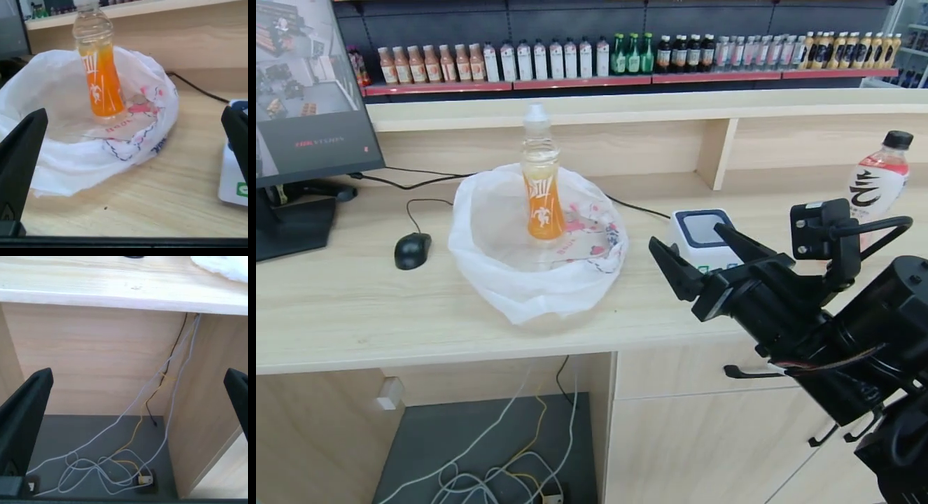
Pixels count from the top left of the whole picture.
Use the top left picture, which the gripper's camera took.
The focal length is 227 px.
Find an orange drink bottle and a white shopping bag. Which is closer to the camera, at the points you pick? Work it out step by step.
Orange drink bottle: pixel (100, 76), depth ≈ 38.2 cm
White shopping bag: pixel (58, 162), depth ≈ 30.2 cm
Compare the depths: 30.2 < 38.2
Closer to the camera: white shopping bag
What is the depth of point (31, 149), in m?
0.099
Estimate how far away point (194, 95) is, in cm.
45.8
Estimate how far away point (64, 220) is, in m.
0.262
